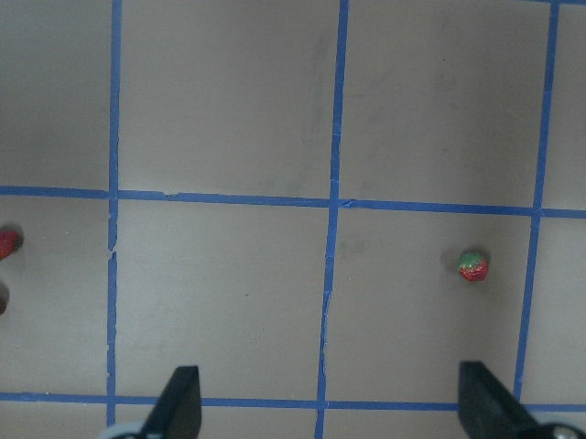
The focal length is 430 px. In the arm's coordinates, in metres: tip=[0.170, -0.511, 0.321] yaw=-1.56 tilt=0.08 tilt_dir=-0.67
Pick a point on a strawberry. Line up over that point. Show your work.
Strawberry: at (9, 237)
Spot straight below the gripper: (293, 261)
Offset right in the picture ≈ -0.303 m
Offset up in the picture ≈ 0.036 m
Picture right, in the arm's axes = (cos(yaw), sin(yaw)) = (cos(-1.56), sin(-1.56)) = (0.011, -1.000)
Picture up, in the arm's axes = (-sin(yaw), cos(yaw)) = (1.000, 0.011)
Move = offset right × picture right + offset up × picture up = -0.303 × (0.011, -1.000) + 0.036 × (1.000, 0.011) = (0.033, 0.303) m
Goal = tip + move = (0.170, -0.511) + (0.033, 0.303) = (0.203, -0.208) m
Length of the move = √(0.033² + 0.303²) = 0.305 m
Lined up to begin with (within 0.02 m)? 0.305 ≥ 0.02, so no
